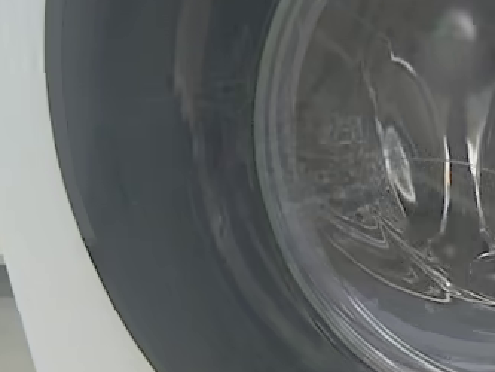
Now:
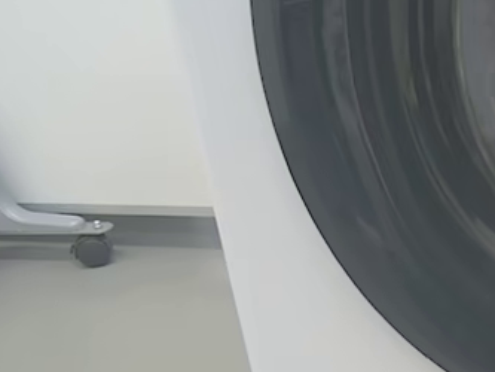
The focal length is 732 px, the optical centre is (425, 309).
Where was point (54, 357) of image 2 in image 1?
out of view
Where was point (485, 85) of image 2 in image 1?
[304, 163]
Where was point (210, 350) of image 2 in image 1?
out of view
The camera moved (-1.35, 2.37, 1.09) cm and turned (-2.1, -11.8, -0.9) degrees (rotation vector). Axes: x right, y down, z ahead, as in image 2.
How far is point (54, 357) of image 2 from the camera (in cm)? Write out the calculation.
Match in image 1: out of view, so can't triangulate
Depth by eye ≈ 86.0 cm
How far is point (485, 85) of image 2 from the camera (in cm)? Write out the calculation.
Match in image 1: (304, 163)
Lens distortion: small
With the camera's turn undone = (304, 163) rotated by (2.1, 11.8, 0.9) degrees = (458, 136)
Disparity in y = 136 - 85 = 51 px
Pixels from centre = 136 - 309 = -173 px
Depth = (focal length * move down - pixels from centre * move ahead) / disparity = (732 * 2.37 - (-173) * 1.09) / 51 = (1734.84 - (-188.57)) / 51 = 1923.41 / 51 = 37.7 cm
